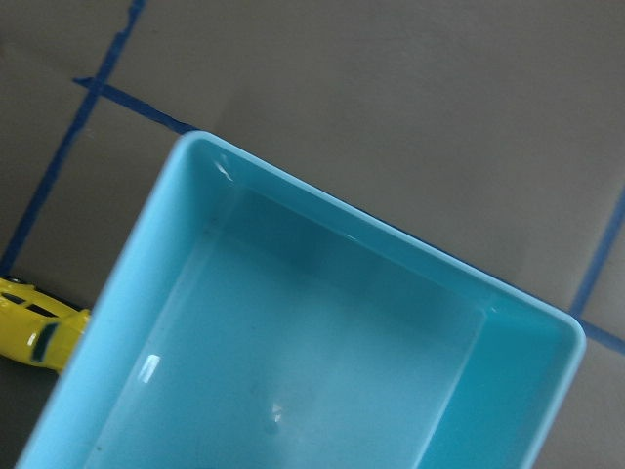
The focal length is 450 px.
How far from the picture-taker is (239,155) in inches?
10.01

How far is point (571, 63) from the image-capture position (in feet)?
1.19

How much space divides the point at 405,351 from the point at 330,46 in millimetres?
247

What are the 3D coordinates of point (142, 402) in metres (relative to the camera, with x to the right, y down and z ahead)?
(-0.130, 0.128, 0.342)

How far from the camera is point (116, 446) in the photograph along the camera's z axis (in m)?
0.34

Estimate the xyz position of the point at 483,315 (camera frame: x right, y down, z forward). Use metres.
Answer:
(0.132, 0.064, 0.350)

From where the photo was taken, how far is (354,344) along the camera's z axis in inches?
13.71

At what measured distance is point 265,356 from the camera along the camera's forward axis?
34.6 centimetres

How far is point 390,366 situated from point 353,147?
174 mm

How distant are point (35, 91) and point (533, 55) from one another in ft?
1.30

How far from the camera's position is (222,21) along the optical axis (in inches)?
14.11

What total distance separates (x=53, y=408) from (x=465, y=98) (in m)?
0.35

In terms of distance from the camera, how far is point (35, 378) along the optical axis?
0.34m

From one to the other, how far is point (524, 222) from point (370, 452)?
0.709 ft

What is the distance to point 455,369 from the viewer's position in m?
0.35

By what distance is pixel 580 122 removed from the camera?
1.188 feet

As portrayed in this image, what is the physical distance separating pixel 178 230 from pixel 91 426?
0.15m

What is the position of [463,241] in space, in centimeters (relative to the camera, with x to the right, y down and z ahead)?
(11.8, 0.7, 35.6)
